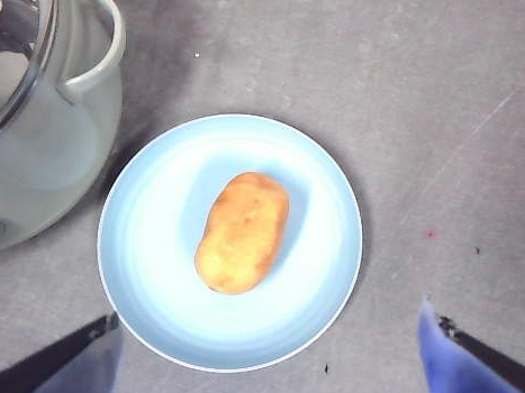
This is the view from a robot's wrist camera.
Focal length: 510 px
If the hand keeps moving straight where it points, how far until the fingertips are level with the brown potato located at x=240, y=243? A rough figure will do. 8 inches
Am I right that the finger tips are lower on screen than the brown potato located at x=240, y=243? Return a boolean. True
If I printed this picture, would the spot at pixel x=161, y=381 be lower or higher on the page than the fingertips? Lower
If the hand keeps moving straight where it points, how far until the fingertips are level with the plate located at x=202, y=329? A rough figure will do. 9 inches
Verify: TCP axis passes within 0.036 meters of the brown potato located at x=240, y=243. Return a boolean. False
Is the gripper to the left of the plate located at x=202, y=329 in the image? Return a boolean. False
